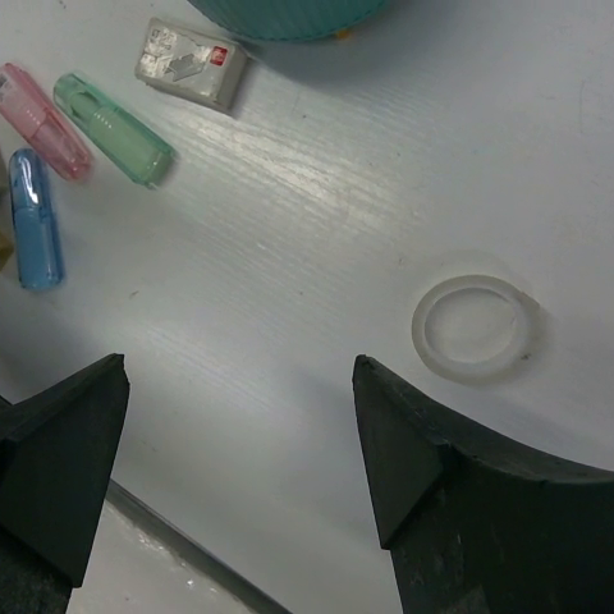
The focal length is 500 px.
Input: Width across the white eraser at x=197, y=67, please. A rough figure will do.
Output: 3 cm.
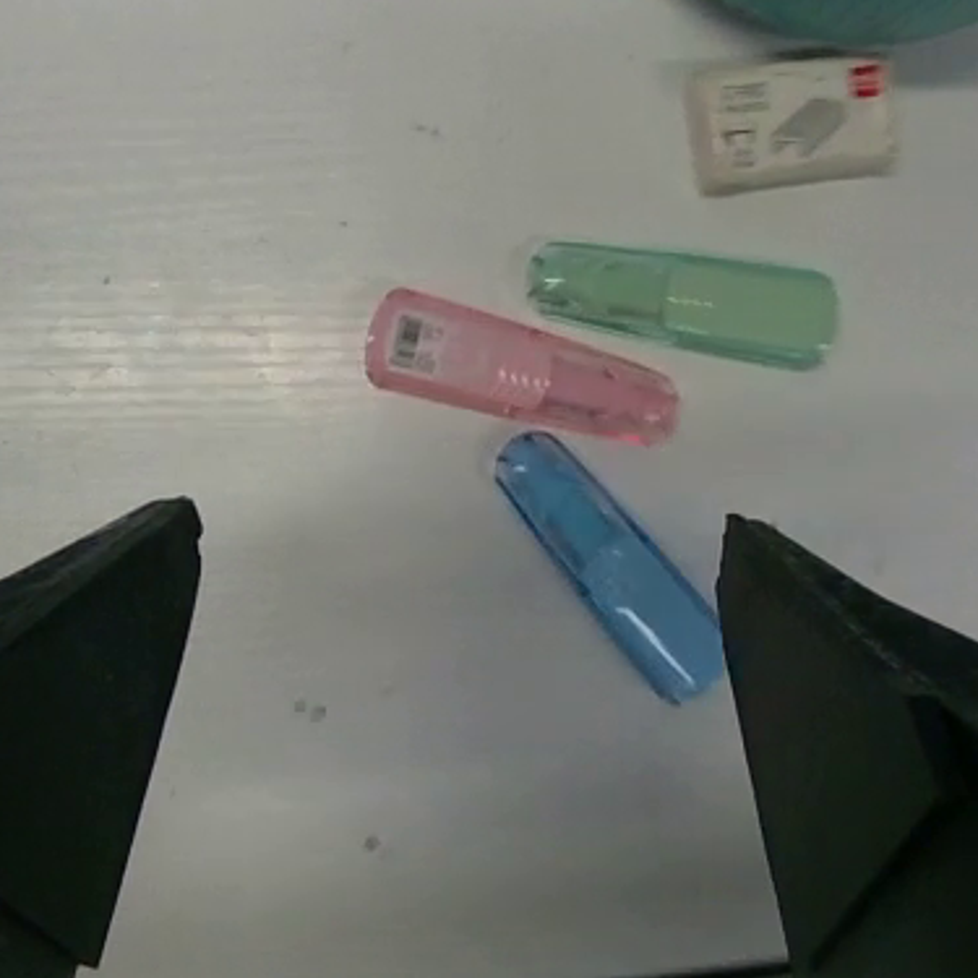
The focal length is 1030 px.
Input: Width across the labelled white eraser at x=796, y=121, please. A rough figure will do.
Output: 3 cm.
